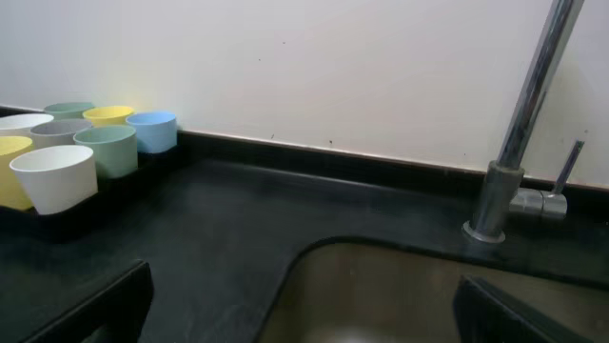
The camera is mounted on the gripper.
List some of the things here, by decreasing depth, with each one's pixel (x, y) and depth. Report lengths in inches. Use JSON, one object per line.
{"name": "green cup", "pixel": [60, 110], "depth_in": 22.9}
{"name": "yellow cup", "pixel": [101, 116], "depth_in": 20.8}
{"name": "blue cup", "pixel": [156, 131], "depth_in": 19.5}
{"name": "gray cup", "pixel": [55, 132], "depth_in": 18.8}
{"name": "white cup", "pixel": [17, 125], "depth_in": 17.8}
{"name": "green cup", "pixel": [114, 148], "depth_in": 16.5}
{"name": "black tray", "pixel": [83, 218], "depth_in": 14.6}
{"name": "metal faucet", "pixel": [504, 174], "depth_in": 14.3}
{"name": "white cup", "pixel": [56, 179], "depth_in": 13.4}
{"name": "sink", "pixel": [345, 292], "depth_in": 12.7}

